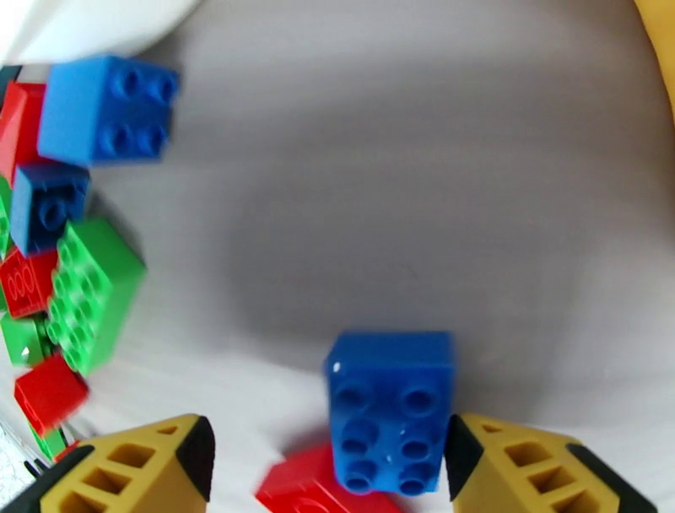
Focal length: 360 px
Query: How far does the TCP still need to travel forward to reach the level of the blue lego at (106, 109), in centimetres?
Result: Roughly 2.5 centimetres.
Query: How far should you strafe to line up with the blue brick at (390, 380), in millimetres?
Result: Around 10 millimetres to the right.
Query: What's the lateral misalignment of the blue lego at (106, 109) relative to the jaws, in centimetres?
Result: My estimate is 6.3 centimetres to the left.
